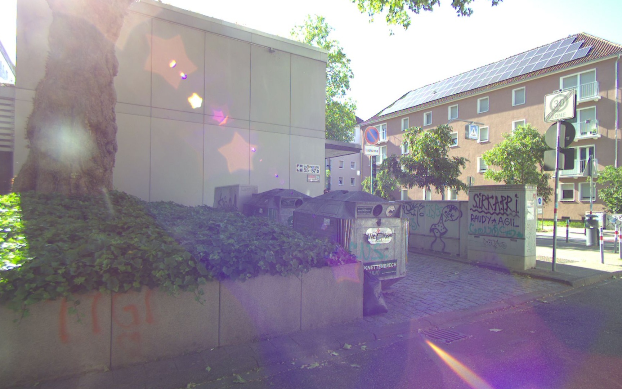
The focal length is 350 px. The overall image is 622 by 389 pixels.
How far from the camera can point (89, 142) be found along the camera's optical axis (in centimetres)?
622

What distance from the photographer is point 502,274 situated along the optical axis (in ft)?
25.1

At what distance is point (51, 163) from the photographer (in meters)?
5.75

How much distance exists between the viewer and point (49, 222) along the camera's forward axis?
13.8 ft

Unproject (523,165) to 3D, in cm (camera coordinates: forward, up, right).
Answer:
(2499, 189, 1472)

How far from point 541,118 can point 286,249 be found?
282 inches

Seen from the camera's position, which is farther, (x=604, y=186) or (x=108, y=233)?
(x=604, y=186)

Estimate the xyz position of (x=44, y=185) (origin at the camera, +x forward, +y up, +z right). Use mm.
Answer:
(5708, 136, -4377)

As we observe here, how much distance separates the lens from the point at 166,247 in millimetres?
3565

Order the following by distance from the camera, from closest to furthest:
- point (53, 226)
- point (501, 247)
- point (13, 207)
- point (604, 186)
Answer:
point (53, 226)
point (13, 207)
point (501, 247)
point (604, 186)

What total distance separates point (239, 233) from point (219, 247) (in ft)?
1.10

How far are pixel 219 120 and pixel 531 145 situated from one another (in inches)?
782

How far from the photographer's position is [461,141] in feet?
121

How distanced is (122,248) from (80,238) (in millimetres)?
516

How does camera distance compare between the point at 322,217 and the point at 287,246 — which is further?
the point at 322,217

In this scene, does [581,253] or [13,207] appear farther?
[581,253]

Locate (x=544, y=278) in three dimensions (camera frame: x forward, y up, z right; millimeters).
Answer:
(7310, -1642, 4736)

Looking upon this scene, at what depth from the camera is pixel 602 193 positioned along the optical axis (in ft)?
79.4

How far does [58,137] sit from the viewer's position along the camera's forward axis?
578cm

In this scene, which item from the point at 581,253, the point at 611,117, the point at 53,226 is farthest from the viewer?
the point at 611,117

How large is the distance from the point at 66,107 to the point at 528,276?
30.7 ft

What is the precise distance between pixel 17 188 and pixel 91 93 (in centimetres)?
194

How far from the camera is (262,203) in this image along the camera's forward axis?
24.9 ft
